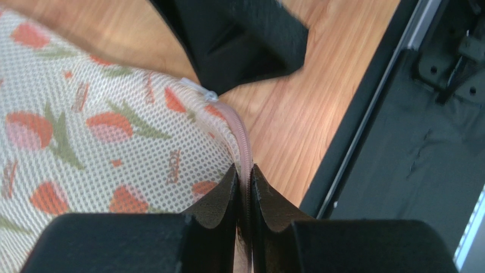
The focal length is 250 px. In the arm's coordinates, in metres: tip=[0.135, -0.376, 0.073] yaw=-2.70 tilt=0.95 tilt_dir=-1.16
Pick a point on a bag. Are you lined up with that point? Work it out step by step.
Bag: at (123, 141)
Where the gripper would land if lowered straight down: (241, 166)
Error right in the image ≈ -0.083 m
Error up in the image ≈ 0.017 m
Image right, in the arm's axes = (cos(yaw), sin(yaw)) = (cos(-2.70), sin(-2.70)) = (-0.904, -0.427)
Image up, in the arm's axes = (-sin(yaw), cos(yaw)) = (0.427, -0.904)
Move = error right × image right + error up × image up = -0.083 × (-0.904, -0.427) + 0.017 × (0.427, -0.904) = (0.082, 0.020) m
New position = tip + move = (0.135, -0.376) + (0.082, 0.020) = (0.217, -0.356) m
Length of the move = √(0.082² + 0.020²) = 0.084 m
Lined up (within 0.02 m)? 0.084 ≥ 0.02, so no
